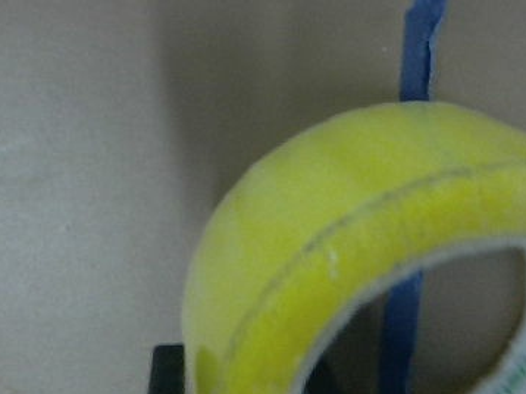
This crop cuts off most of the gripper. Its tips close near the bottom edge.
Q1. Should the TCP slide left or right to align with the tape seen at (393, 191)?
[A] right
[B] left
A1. A

